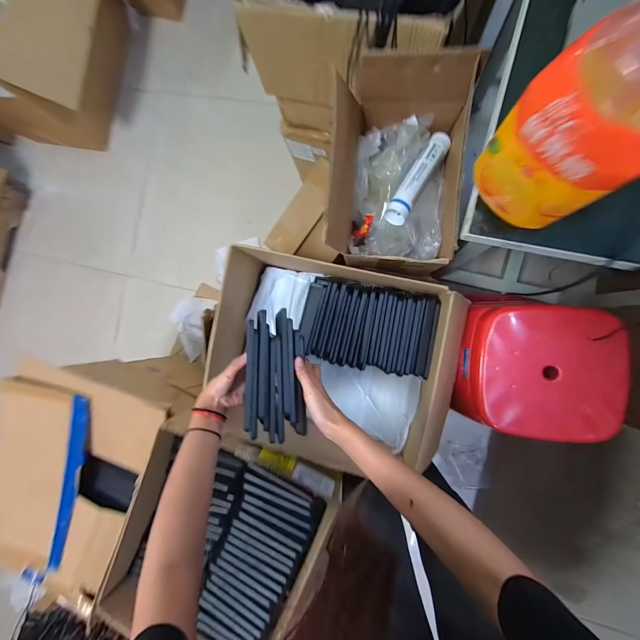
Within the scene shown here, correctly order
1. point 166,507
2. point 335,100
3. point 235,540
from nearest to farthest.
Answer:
point 166,507, point 335,100, point 235,540

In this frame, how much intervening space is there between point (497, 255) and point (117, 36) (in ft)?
5.429

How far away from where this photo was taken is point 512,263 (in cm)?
88.6

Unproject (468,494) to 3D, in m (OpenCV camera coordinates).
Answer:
(0.523, 0.614, 1.004)

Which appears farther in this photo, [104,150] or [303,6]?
[104,150]

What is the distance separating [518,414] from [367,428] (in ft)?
1.137

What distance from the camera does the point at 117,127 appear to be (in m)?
1.219

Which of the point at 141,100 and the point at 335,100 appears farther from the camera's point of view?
the point at 141,100

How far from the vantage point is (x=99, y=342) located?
1277mm

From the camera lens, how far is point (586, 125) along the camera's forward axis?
0.575 ft

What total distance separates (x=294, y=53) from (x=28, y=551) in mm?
1351

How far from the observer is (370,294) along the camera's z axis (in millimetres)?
610

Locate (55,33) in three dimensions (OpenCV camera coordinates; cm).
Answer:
(-85.6, -92.8, 92.6)

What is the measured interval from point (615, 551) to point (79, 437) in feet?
5.552

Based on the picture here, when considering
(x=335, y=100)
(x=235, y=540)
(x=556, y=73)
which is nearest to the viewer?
(x=556, y=73)

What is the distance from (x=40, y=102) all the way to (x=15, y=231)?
673 millimetres

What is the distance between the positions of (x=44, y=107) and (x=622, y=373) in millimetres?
1836

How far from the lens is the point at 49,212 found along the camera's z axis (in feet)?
4.183

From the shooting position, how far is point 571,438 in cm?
59.4

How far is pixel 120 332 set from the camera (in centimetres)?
130.2

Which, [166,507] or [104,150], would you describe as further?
[104,150]

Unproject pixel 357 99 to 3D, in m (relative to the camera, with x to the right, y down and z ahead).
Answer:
(0.076, -0.438, 0.569)

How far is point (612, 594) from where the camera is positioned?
98.4 cm
